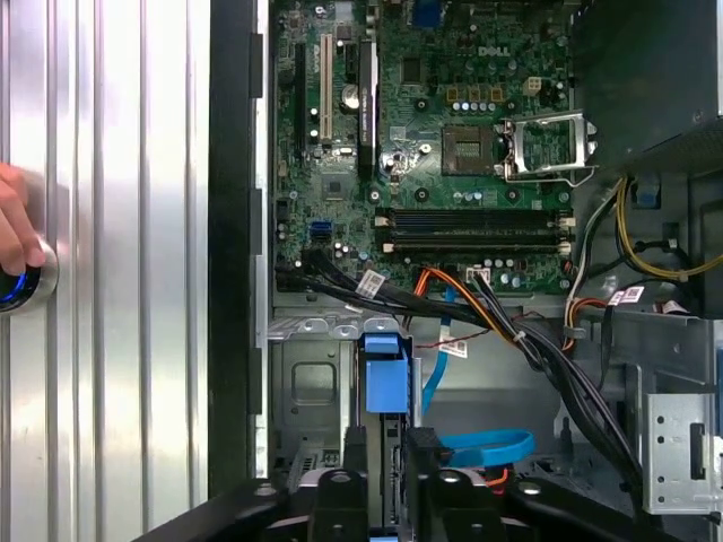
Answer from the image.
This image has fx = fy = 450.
[request] does the surface at (581,20) sit further than 24 in away from the lens
[reply] Nope
[request] depth of the surface at (508,138)
No need to be exact.
[reply] About 14 in
[request] From the viewpoint of this shot, is the surface at (236,312) under 20 in away?
[reply] Yep
[request] how far away is the surface at (319,385) from the camera in this shot
No need to be exact.
[reply] About 15 in
